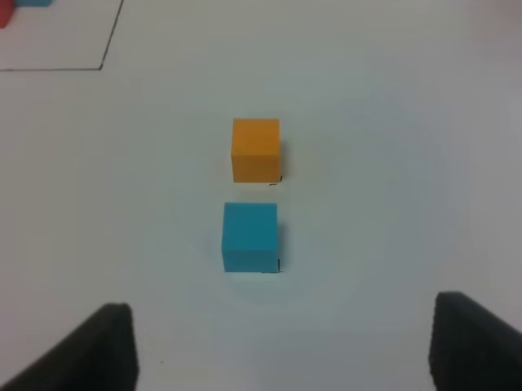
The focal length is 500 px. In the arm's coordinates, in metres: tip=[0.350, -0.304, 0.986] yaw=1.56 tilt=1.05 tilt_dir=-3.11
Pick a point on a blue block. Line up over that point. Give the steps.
Blue block: at (250, 236)
Where the gripper would land: below the image
Error right in the image ≈ -0.016 m
Error up in the image ≈ 0.151 m
Image right, in the arm's axes = (cos(yaw), sin(yaw)) = (cos(1.56), sin(1.56)) = (0.011, 1.000)
Image up, in the arm's axes = (-sin(yaw), cos(yaw)) = (-1.000, 0.011)
Move = error right · image right + error up · image up = -0.016 · (0.011, 1.000) + 0.151 · (-1.000, 0.011) = (-0.151, -0.014) m
Target = tip + move = (0.350, -0.304) + (-0.151, -0.014) = (0.199, -0.318) m
Length of the move = √((-0.151)² + (-0.014)²) = 0.152 m
Lined up to begin with (within 0.02 m)? 0.152 ≥ 0.02, so no
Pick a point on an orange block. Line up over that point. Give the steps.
Orange block: at (257, 149)
Where the gripper would land: below the image
Error right in the image ≈ -0.010 m
Error up in the image ≈ 0.233 m
Image right, in the arm's axes = (cos(yaw), sin(yaw)) = (cos(1.56), sin(1.56)) = (0.011, 1.000)
Image up, in the arm's axes = (-sin(yaw), cos(yaw)) = (-1.000, 0.011)
Move = error right · image right + error up · image up = -0.010 · (0.011, 1.000) + 0.233 · (-1.000, 0.011) = (-0.233, -0.007) m
Target = tip + move = (0.350, -0.304) + (-0.233, -0.007) = (0.117, -0.311) m
Length of the move = √((-0.233)² + (-0.007)²) = 0.233 m
Lined up to begin with (within 0.02 m)? 0.233 ≥ 0.02, so no
